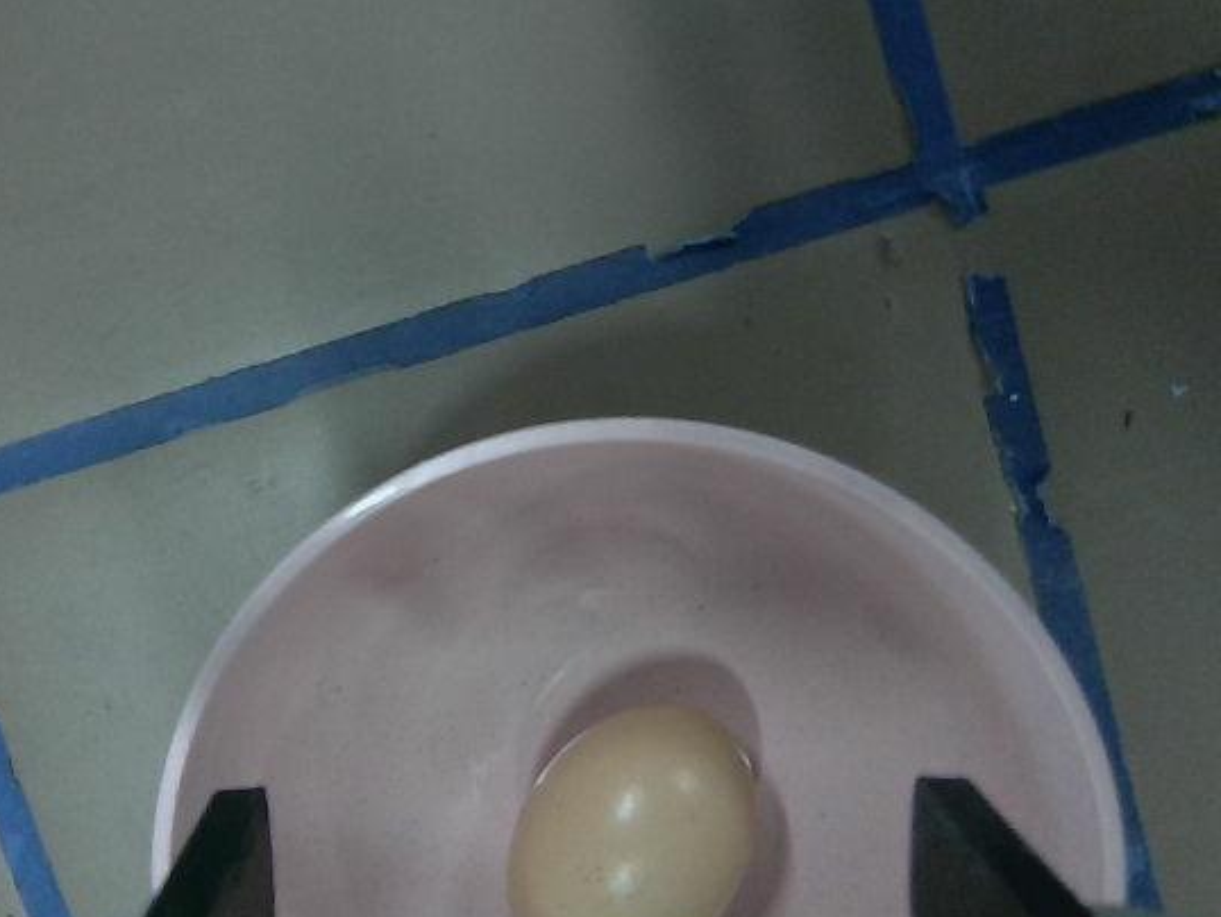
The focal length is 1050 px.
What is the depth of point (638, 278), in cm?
21.8
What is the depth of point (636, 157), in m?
0.215
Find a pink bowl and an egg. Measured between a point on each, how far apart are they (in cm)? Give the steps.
Pink bowl: at (552, 577), depth ≈ 21.9 cm
Egg: at (634, 834), depth ≈ 19.6 cm
Difference across the image ≈ 4.7 cm
Depth difference = 21.9 - 19.6 = 2.3 cm
Total distance = √(difference across the image² + depth difference²) = √(4.7² + 2.3²) = 5.2 cm
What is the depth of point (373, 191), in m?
0.218
